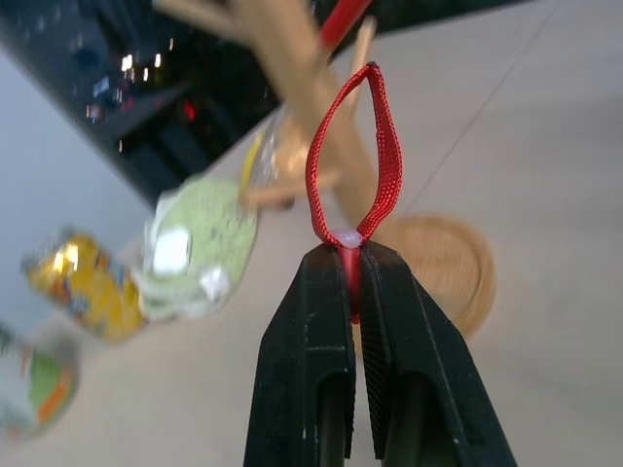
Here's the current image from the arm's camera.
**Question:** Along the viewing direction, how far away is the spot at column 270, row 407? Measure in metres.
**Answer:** Roughly 0.057 metres from the viewpoint.

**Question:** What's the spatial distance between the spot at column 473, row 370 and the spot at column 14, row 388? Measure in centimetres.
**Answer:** The distance is about 38.2 centimetres.

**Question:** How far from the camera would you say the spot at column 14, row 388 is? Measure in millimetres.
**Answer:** It's roughly 310 millimetres from the lens.

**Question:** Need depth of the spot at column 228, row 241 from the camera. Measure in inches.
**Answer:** Its depth is about 16.1 inches.

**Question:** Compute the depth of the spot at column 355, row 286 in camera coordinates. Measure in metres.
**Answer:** The camera is 0.088 metres from the spot at column 355, row 286.

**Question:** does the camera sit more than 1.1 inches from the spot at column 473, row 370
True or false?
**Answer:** true

